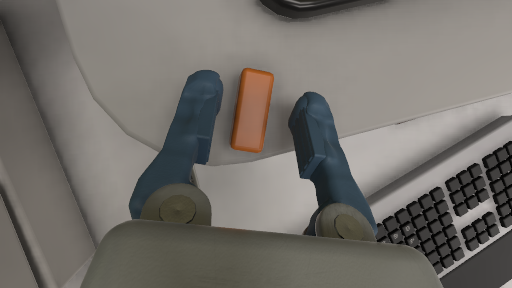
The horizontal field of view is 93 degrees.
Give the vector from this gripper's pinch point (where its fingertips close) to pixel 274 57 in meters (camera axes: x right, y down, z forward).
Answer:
(0.010, -0.031, 0.023)

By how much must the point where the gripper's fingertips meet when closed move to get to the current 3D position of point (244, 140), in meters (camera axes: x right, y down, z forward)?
(-0.007, 0.019, 0.006)

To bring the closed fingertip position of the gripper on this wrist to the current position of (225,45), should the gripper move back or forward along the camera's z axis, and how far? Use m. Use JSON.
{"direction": "forward", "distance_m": 0.018}

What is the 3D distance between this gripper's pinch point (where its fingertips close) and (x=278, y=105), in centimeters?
2.9

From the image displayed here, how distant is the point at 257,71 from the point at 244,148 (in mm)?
41

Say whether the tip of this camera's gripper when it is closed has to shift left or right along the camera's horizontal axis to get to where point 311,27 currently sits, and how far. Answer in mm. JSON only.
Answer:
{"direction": "right", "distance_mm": 33}

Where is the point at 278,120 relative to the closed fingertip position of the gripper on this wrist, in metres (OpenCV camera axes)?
(0.013, 0.007, 0.027)

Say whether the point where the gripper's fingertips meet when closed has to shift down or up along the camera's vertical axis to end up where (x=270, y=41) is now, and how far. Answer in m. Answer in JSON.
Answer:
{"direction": "up", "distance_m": 0.040}

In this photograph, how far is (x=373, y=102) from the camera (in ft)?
0.517

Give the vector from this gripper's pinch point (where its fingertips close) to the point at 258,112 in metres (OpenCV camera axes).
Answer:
(0.000, 0.005, 0.006)

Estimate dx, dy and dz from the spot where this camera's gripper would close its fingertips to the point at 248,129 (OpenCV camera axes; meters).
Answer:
(-0.005, 0.013, 0.006)

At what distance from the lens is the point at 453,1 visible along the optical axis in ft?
0.533

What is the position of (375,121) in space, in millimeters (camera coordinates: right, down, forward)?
(78, -15, 159)

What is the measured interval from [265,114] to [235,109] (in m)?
0.016

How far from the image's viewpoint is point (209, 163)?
14.3cm

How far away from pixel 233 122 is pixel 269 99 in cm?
2.3

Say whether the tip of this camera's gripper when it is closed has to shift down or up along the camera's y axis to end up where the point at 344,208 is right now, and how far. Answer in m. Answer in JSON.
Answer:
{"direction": "down", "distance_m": 0.042}

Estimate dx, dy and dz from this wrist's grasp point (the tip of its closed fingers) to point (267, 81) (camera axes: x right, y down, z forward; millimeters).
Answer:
(5, -12, 6)

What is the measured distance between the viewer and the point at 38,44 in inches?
10.01

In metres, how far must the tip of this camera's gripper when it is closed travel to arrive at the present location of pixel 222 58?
0.039
